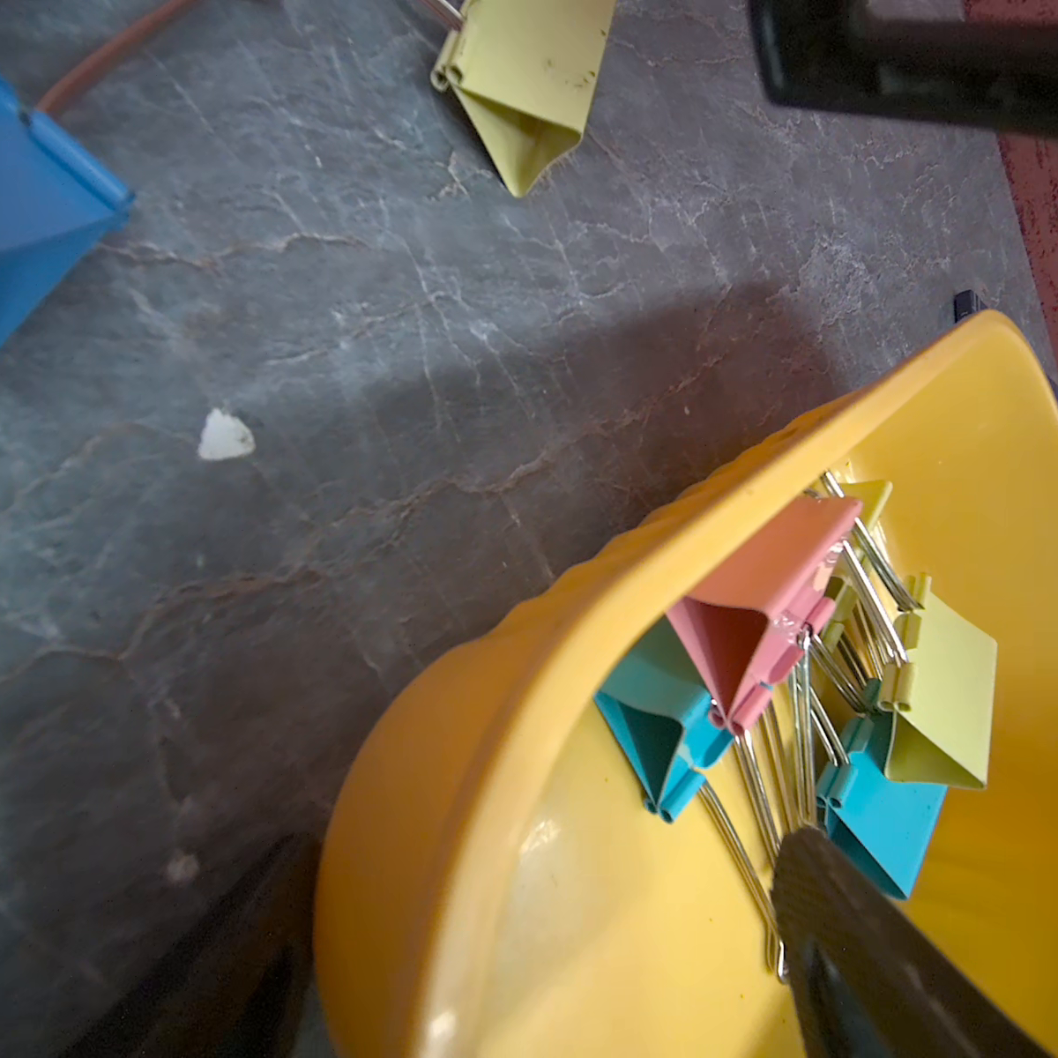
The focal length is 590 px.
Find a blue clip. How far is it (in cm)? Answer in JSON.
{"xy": [881, 817], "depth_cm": 16.8}
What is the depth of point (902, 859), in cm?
16.7
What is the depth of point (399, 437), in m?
0.12
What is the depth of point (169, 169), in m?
0.10
